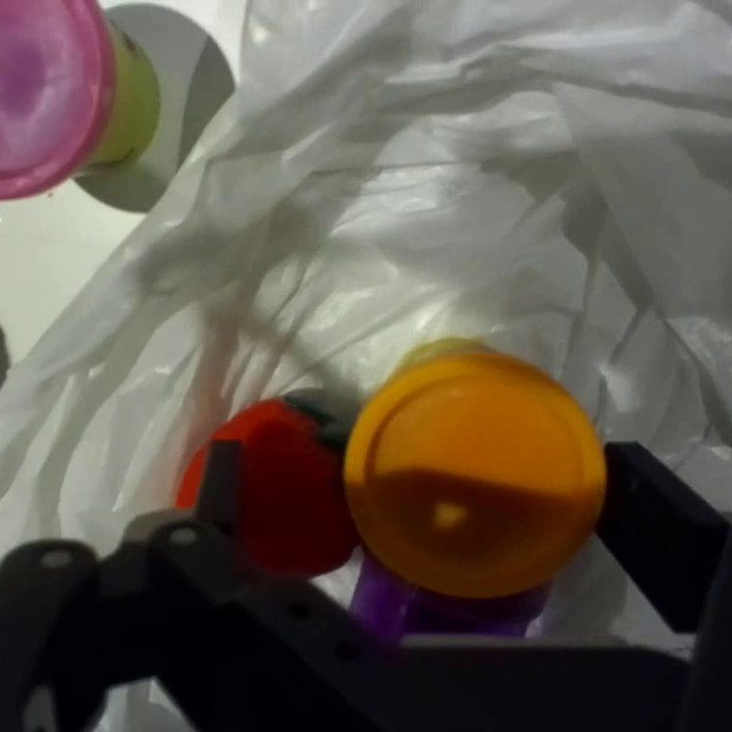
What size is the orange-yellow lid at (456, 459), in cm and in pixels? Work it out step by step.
True size ≈ 5.0 cm
Opposite edges: (381, 388), (563, 562)
Size in pixels = √((563 − 381)² + (562 − 388)²) = 252 px
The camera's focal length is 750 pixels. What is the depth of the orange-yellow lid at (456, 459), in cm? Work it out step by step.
Distance from the camera = focal length × true size ÷ size in pixels = 750 × 5.0 ÷ 252 = 14.9 cm
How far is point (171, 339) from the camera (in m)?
0.175
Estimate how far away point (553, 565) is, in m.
0.149
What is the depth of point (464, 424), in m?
0.151
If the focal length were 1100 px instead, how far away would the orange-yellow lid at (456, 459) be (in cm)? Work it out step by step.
Distance from the camera = focal length × true size ÷ size in pixels = 1100 × 5.0 ÷ 252 = 21.8 cm
